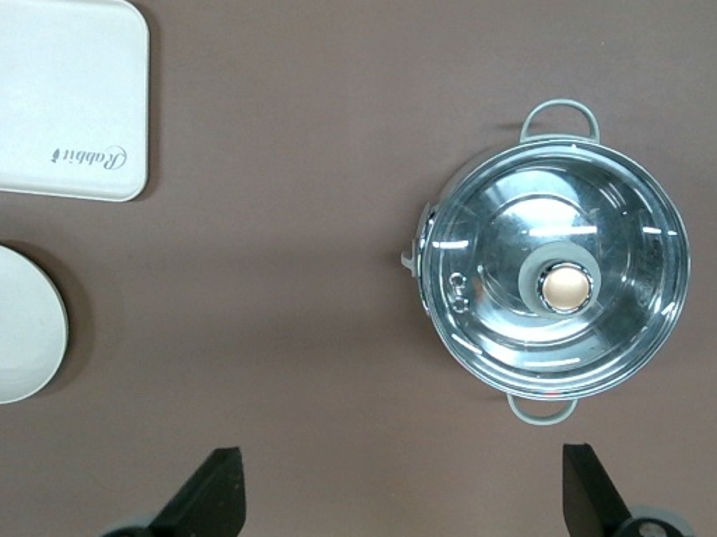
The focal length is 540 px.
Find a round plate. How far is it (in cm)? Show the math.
Pixel: (16, 322)
Edges: (29, 259), (29, 396)
Apparent span = 396 - 259 = 137 px
Actual span ≈ 16.6 cm
Depth = focal length * actual span / apparent span = 540 * 16.6 / 137 = 65.4 cm
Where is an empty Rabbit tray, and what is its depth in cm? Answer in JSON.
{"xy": [62, 95], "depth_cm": 60.3}
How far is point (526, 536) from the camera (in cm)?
66.5
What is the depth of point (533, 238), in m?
0.564
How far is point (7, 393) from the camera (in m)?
0.654
